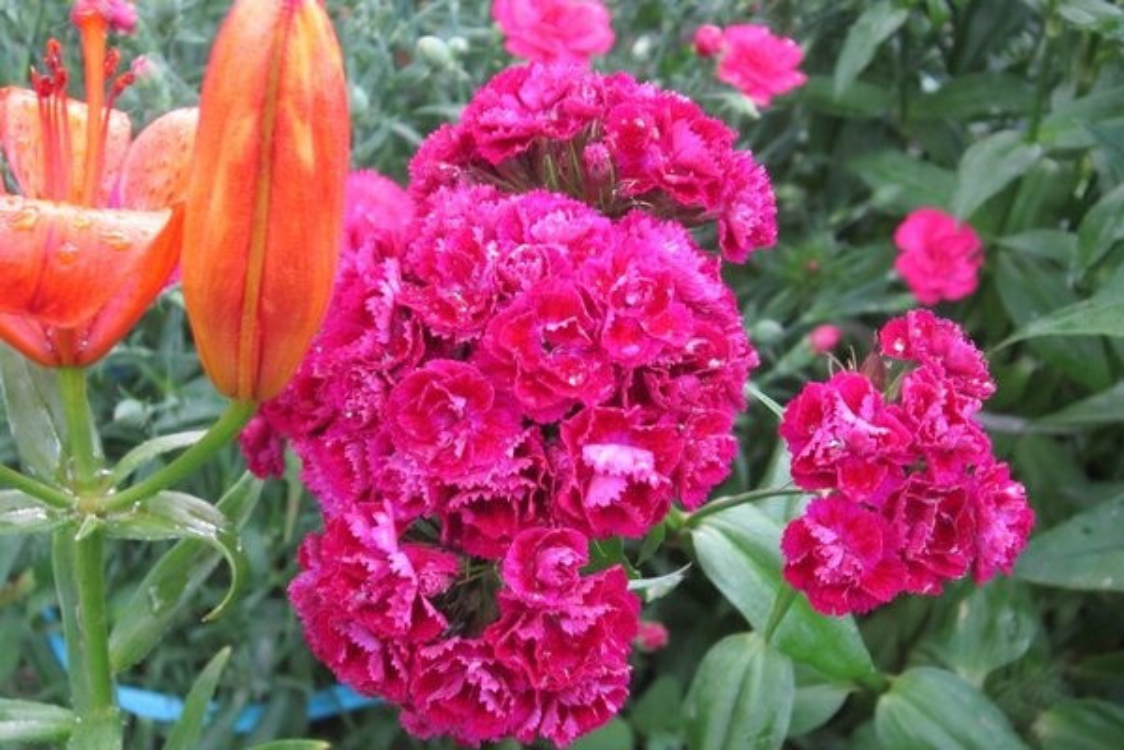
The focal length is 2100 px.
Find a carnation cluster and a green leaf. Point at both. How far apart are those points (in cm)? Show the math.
Carnation cluster: pixel (514, 398), depth ≈ 37.4 cm
Green leaf: pixel (175, 582), depth ≈ 42.2 cm
Gap across the image ≈ 7.9 cm
Depth gap = 42.2 - 37.4 = 4.8 cm
Total distance = √(gap across the image² + depth gap²) = √(7.9² + 4.8²) = 9.2 cm
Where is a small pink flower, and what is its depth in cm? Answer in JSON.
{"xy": [450, 419], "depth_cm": 36.9}
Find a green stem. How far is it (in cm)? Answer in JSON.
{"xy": [188, 456], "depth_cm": 36.0}
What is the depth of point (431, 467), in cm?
36.6
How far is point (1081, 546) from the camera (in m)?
0.525
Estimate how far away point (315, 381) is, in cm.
39.3
